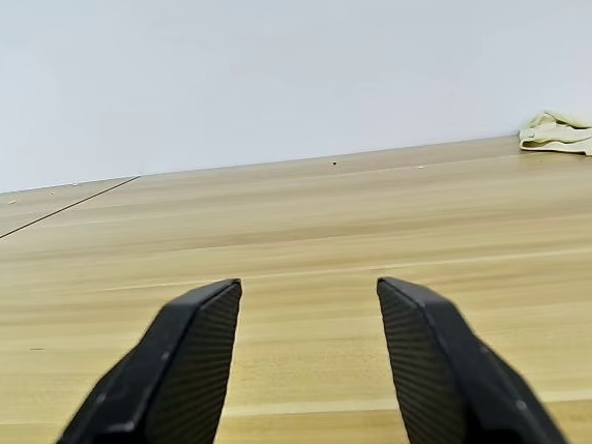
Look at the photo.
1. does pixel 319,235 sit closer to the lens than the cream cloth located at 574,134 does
Yes
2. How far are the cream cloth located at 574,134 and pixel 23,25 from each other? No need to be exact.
94 centimetres
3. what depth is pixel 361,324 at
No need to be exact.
18 centimetres
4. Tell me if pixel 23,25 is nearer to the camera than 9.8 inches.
No
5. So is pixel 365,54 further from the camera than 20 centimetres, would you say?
Yes
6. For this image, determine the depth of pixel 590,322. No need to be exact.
17 centimetres
